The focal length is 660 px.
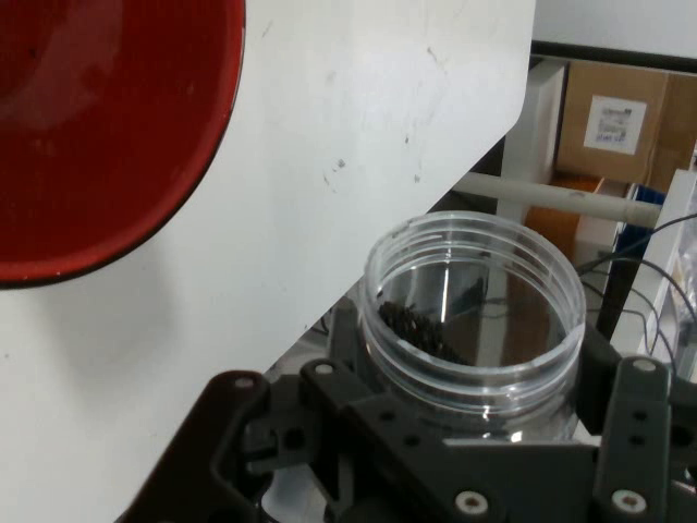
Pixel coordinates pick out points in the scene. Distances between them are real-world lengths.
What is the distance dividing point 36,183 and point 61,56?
5.1 centimetres

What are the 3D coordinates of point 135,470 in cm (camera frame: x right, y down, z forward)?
(-11.1, 10.9, 34.5)

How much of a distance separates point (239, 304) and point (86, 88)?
17.0cm

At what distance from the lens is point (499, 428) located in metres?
0.157

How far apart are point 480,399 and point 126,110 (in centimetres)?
16.9

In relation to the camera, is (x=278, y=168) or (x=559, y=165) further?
(x=559, y=165)

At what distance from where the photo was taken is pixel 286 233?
0.411 meters

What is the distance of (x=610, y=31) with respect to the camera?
3.559 feet

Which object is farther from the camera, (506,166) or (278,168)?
(506,166)

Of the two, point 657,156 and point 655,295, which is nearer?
point 655,295

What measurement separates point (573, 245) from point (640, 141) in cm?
24.5

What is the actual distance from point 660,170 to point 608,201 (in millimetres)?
253

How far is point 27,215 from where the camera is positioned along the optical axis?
0.210 metres

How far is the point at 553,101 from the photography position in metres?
1.272

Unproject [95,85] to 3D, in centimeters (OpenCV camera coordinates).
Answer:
(-9.4, -6.5, 24.6)

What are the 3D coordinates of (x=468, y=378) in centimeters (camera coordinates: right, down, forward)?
(2.8, 2.7, 15.3)

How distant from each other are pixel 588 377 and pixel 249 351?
27.2 centimetres

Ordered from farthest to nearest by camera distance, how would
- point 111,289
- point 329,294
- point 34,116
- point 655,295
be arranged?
point 655,295
point 329,294
point 111,289
point 34,116

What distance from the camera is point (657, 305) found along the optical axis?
884 mm

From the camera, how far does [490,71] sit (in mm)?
653

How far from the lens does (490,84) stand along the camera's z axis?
0.663m

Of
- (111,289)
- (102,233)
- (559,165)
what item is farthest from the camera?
(559,165)

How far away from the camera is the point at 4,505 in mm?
279
